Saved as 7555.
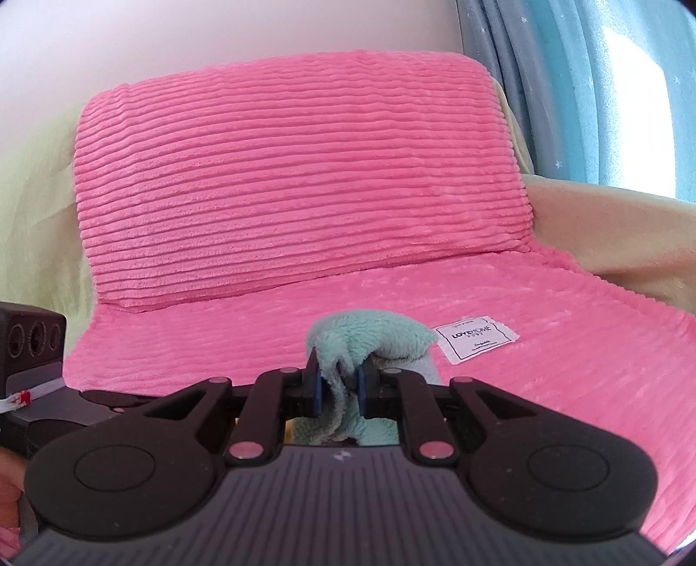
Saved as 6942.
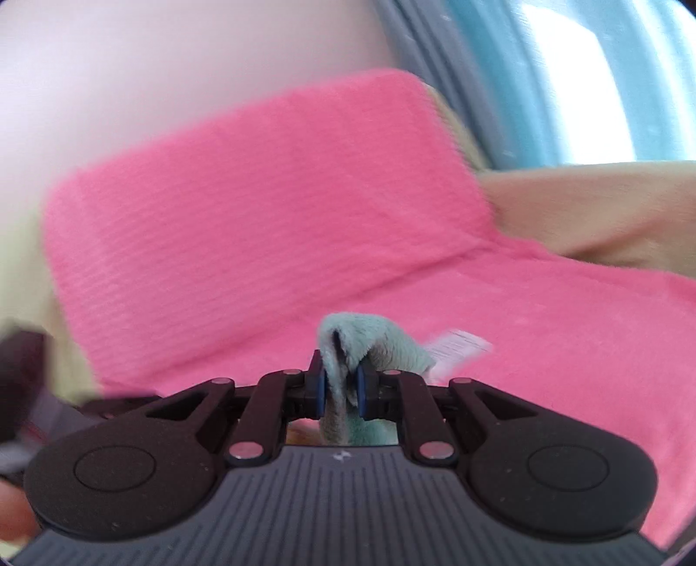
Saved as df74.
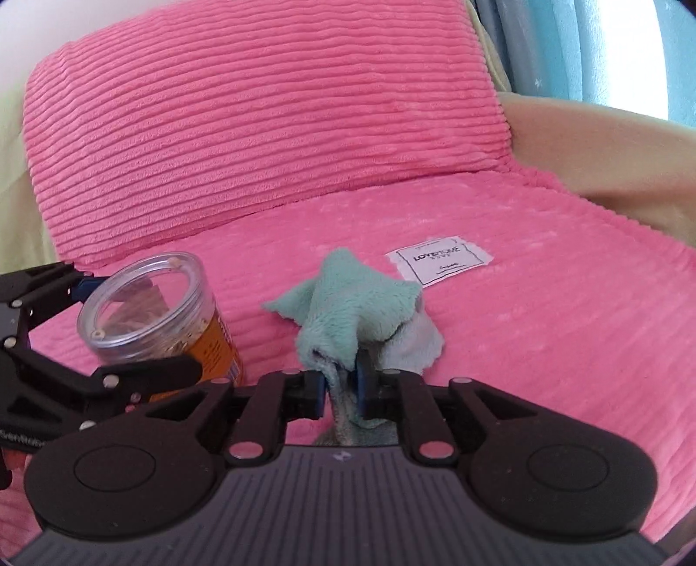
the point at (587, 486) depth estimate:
4.0 cm.
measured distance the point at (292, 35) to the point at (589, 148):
54.7 cm.
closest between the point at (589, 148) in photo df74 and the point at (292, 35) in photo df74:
The point at (589, 148) in photo df74.
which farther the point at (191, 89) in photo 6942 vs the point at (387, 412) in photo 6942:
The point at (191, 89) in photo 6942.
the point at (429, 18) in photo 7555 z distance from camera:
72.1 cm.
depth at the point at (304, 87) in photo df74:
49.4 cm.
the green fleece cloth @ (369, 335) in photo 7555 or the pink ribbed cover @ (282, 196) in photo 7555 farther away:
The pink ribbed cover.
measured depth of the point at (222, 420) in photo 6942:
7.7 cm.
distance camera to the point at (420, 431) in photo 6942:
6.6 cm.
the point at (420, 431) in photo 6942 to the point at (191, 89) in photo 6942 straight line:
59.8 cm.
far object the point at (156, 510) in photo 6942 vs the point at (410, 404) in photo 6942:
The point at (410, 404) in photo 6942.
